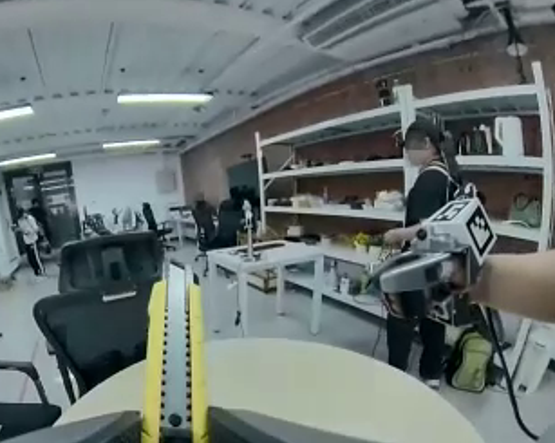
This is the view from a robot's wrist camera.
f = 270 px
How far into the scene is the point at (286, 172), counting from the camera? No need to be exact. -> 3.4 m.
Quick one: depth of the point at (375, 293)? No need to be exact. -> 2.9 m.
Estimate the real-world distance between the point at (310, 136) and the point at (291, 281). No need to be exact. -> 1.7 m.
Is the point at (366, 261) or the point at (310, 136) the nearer one? -> The point at (366, 261).
depth of the point at (366, 71)
No need to be exact. -> 3.1 m.
How much is the distance from the point at (286, 172) to the point at (366, 71)? No need to be exact. -> 1.5 m.
